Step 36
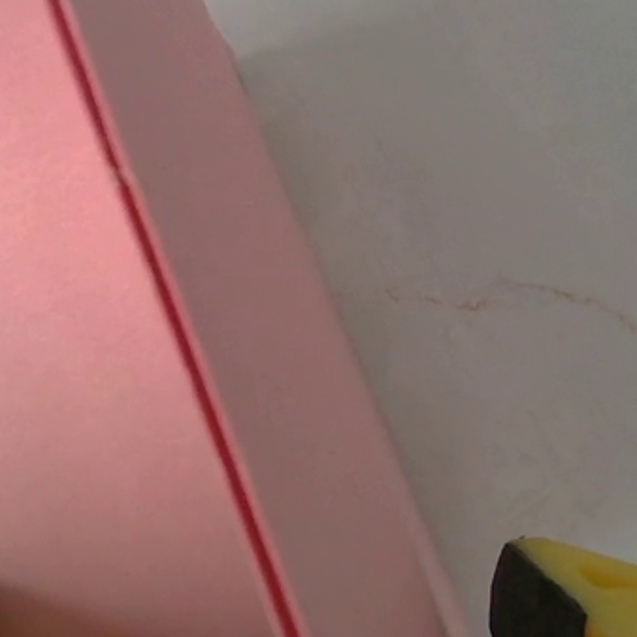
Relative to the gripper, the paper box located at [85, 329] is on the left.
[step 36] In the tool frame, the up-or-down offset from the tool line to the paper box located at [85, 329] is four centimetres up.
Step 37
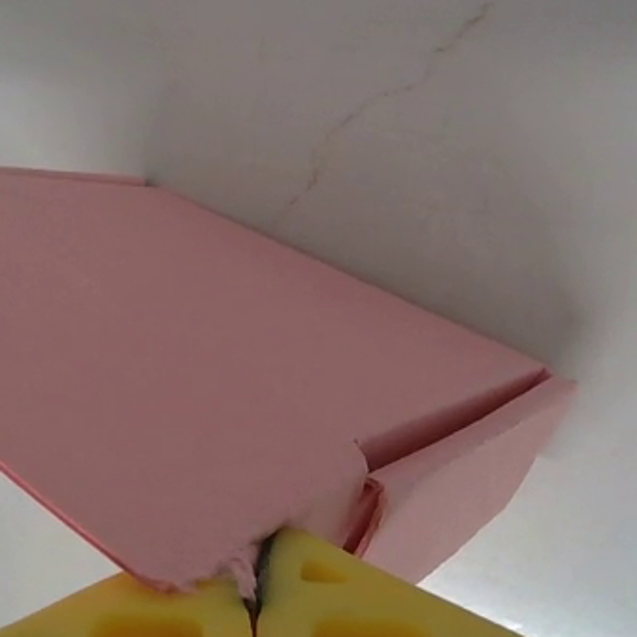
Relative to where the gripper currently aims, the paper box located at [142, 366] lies two centimetres to the left and one centimetre up.
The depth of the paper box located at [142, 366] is twelve centimetres.
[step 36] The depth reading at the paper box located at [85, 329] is seven centimetres.
